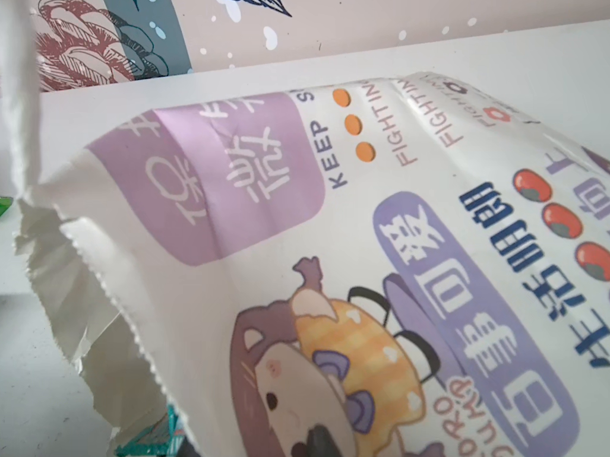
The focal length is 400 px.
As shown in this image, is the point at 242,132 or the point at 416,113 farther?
the point at 416,113

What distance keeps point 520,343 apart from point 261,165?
3.79 inches

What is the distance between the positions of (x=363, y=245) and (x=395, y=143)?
48 millimetres

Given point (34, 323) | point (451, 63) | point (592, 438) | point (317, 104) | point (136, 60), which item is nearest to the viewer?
point (592, 438)

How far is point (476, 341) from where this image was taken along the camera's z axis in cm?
12.8

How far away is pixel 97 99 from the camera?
50.6 cm

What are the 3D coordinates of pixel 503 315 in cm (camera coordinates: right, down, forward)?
(6.0, 2.5, 13.3)

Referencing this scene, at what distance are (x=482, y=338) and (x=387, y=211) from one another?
0.158ft

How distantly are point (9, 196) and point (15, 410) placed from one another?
0.242 meters

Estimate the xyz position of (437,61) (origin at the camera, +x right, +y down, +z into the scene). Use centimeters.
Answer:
(14.8, -17.9, 47.2)

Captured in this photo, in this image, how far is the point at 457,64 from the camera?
46.4 cm

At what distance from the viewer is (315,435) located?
0.277 feet

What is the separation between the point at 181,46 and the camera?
50.9cm

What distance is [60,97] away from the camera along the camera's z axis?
51.9cm

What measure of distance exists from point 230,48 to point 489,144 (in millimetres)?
431

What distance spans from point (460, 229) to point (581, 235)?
0.124 ft

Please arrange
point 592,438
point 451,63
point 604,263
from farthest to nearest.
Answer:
point 451,63 → point 604,263 → point 592,438

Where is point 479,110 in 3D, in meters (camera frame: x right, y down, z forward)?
(0.073, -0.047, 0.180)

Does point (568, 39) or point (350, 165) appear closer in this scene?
point (350, 165)

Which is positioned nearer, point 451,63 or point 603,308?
point 603,308

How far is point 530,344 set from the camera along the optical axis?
0.422 feet

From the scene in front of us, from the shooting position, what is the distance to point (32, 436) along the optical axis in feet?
0.883

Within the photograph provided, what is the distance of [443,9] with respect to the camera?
486 millimetres
